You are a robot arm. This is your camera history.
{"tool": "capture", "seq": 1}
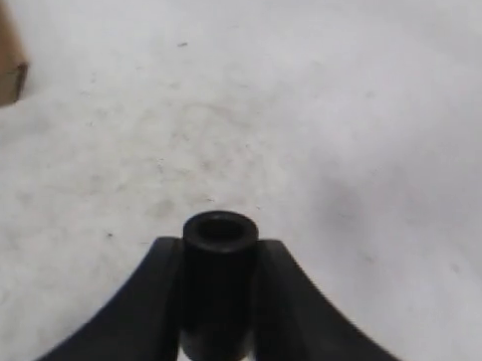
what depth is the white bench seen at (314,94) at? The distance between the lens and the white bench seen at (314,94) is 0.485 m.
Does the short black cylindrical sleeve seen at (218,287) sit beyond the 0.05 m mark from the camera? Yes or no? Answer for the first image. yes
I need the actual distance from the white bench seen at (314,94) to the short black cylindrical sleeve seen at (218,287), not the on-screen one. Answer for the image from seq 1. The actual distance between the white bench seen at (314,94) and the short black cylindrical sleeve seen at (218,287) is close to 0.400 m.
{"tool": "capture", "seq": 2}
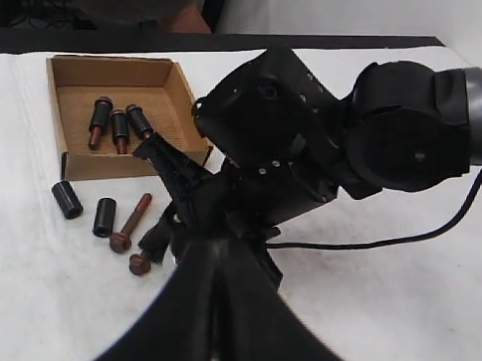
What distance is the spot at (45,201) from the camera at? From the viewpoint of this photo, the spot at (45,201) is 0.451 m away.
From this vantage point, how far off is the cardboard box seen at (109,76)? The depth of the cardboard box seen at (109,76) is 0.573 m.
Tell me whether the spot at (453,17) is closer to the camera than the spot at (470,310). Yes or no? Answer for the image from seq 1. no
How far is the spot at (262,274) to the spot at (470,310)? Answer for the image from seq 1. The vector from the spot at (262,274) to the spot at (470,310) has a length of 0.380 m.
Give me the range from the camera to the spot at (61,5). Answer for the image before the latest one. The camera is separated from the spot at (61,5) by 0.410 m.
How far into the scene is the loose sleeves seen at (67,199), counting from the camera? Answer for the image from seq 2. The loose sleeves seen at (67,199) have a depth from the camera of 0.442 m.
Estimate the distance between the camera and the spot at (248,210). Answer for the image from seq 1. The camera is separated from the spot at (248,210) by 0.386 m.
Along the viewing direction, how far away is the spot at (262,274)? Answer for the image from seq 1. The spot at (262,274) appears at a camera distance of 0.103 m.
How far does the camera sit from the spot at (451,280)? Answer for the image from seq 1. The camera is separated from the spot at (451,280) by 0.434 m.
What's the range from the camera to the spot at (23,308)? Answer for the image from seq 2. The estimated depth of the spot at (23,308) from the camera is 0.381 m.
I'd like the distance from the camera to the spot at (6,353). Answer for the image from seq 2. The camera depth at the spot at (6,353) is 0.356 m.
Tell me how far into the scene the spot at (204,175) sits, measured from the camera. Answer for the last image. The z-distance from the camera to the spot at (204,175) is 0.393 m.
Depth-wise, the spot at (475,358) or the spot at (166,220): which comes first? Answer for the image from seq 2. Weighing the spot at (475,358) against the spot at (166,220) for camera distance, the nearer is the spot at (166,220).
